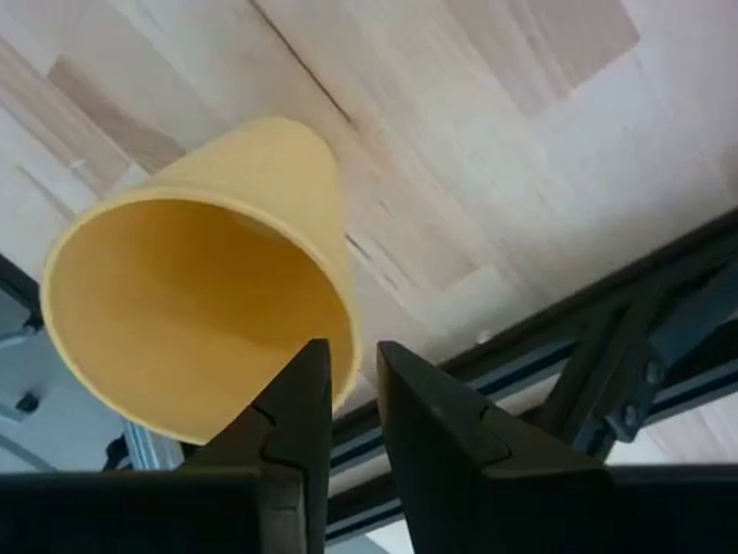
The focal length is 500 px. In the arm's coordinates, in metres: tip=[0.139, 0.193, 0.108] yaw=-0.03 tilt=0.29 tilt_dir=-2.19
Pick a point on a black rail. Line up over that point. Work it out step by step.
Black rail: at (628, 322)
Where the gripper would land: (390, 161)
Gap right in the picture: about 0.098 m
Gap up in the picture: about -0.047 m
Picture right, in the arm's axes = (cos(yaw), sin(yaw)) = (cos(-0.03), sin(-0.03)) = (1.000, -0.030)
Picture up, in the arm's axes = (-sin(yaw), cos(yaw)) = (0.030, 1.000)
Move = gap right * picture right + gap up * picture up = 0.098 * (1.000, -0.030) + (-0.047) * (0.030, 1.000) = (0.097, -0.050) m
Target = tip + move = (0.139, 0.193) + (0.097, -0.050) = (0.236, 0.143) m
Length of the move = sqrt(0.097^2 + (-0.050)^2) = 0.109 m
Lined up before moving (within 0.02 m)? 0.109 >= 0.02, so no
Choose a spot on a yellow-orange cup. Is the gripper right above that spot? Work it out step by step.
Yellow-orange cup: at (197, 277)
Where the gripper would land: (390, 161)
Gap right in the picture: about -0.063 m
Gap up in the picture: about -0.025 m
Picture right, in the arm's axes = (cos(yaw), sin(yaw)) = (cos(-0.03), sin(-0.03)) = (1.000, -0.030)
Picture up, in the arm's axes = (-sin(yaw), cos(yaw)) = (0.030, 1.000)
Move = gap right * picture right + gap up * picture up = -0.063 * (1.000, -0.030) + (-0.025) * (0.030, 1.000) = (-0.064, -0.023) m
Target = tip + move = (0.139, 0.193) + (-0.064, -0.023) = (0.075, 0.170) m
Length of the move = sqrt((-0.064)^2 + (-0.023)^2) = 0.068 m
Lined up (within 0.02 m)? 0.068 >= 0.02, so no
